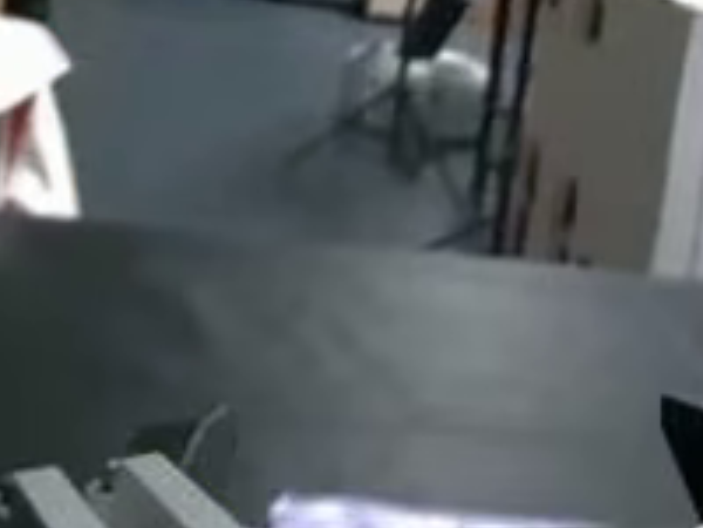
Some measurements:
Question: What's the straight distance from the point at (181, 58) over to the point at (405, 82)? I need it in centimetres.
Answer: About 143.2 centimetres

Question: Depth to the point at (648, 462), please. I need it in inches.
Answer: About 19.9 inches

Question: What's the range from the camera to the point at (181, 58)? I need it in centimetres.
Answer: About 476.9 centimetres

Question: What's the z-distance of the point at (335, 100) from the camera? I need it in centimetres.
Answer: About 444.1 centimetres

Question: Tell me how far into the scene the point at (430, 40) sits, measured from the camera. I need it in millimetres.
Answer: About 4092 millimetres

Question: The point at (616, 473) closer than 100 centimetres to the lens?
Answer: Yep

